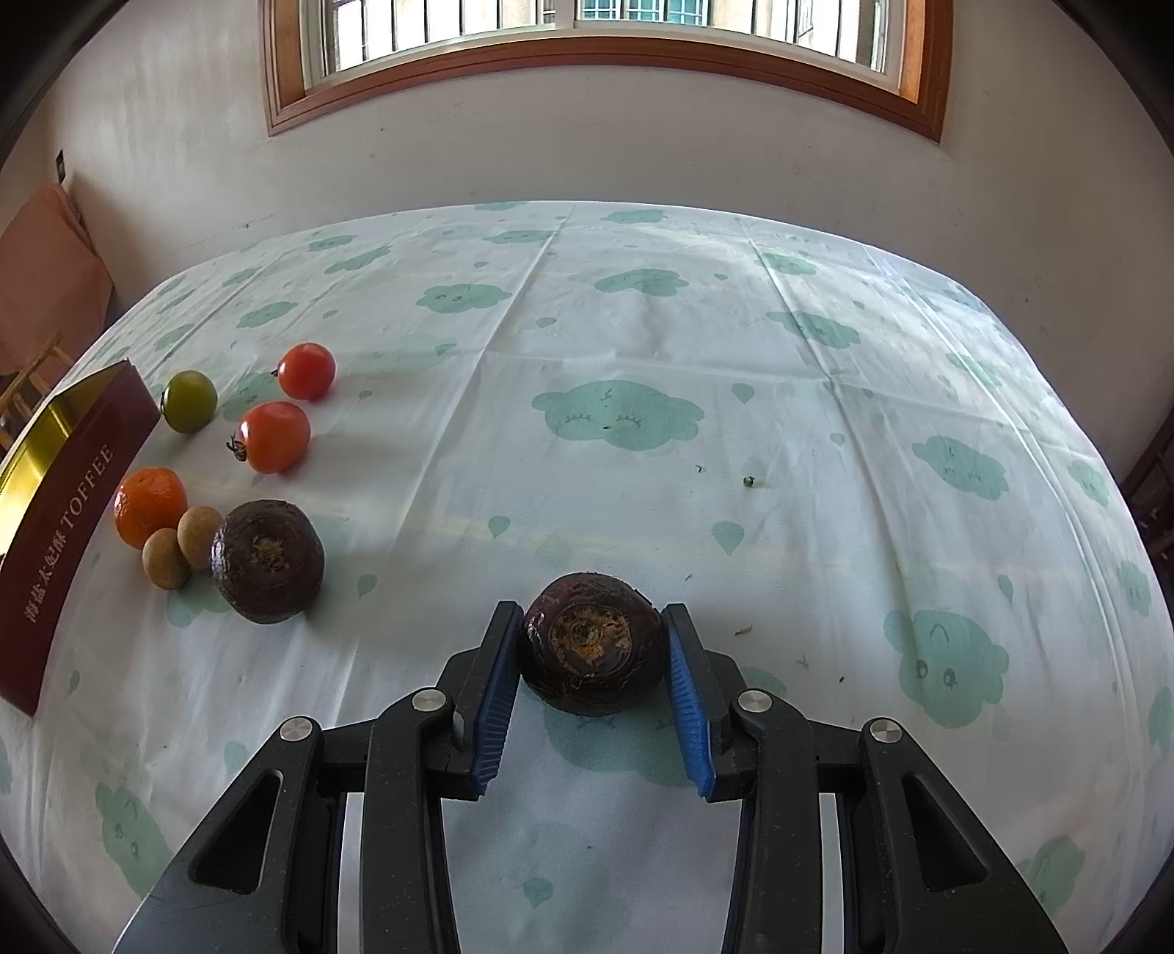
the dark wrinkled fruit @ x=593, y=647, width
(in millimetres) 36mm
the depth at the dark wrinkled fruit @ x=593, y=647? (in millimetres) 103mm
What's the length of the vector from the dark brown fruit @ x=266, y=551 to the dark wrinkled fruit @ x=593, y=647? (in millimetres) 103mm
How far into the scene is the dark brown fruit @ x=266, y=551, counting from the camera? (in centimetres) 11.4cm
